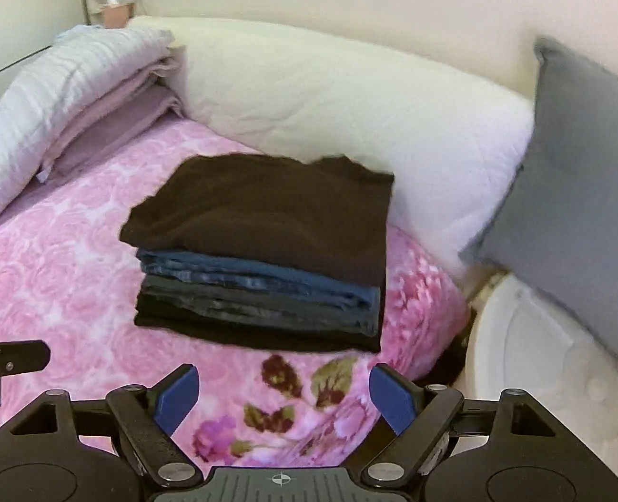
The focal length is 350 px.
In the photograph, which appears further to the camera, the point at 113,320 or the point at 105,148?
the point at 105,148

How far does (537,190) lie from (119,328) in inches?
23.84

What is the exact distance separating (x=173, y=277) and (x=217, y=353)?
0.110m

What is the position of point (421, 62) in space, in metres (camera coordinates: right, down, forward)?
(0.178, -0.290, 0.472)

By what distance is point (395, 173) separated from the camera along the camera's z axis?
1.723ft

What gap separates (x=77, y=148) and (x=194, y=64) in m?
0.366

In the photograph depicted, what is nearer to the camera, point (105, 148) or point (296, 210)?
point (296, 210)

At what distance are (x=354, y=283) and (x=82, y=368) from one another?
37.8 centimetres

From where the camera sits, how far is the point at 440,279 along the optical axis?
1.698 feet

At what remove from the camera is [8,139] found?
61.4cm

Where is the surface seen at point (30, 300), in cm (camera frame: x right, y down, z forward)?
(-47.9, 7.5, 47.4)

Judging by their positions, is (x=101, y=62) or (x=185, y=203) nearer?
(x=185, y=203)

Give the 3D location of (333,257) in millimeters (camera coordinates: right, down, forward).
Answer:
(26, 6, 370)

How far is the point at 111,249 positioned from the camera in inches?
21.71

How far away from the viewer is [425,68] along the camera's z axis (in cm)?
46.6

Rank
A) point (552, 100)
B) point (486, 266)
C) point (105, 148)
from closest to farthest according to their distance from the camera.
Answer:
point (552, 100), point (486, 266), point (105, 148)

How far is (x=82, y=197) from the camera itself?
663 mm

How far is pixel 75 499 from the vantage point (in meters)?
0.037

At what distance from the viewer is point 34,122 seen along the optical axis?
62.4 cm

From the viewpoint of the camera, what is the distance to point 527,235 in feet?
1.397

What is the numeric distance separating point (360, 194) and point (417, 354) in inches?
10.13

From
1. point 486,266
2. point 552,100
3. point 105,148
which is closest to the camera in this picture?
point 552,100

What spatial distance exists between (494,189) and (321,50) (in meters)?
0.375
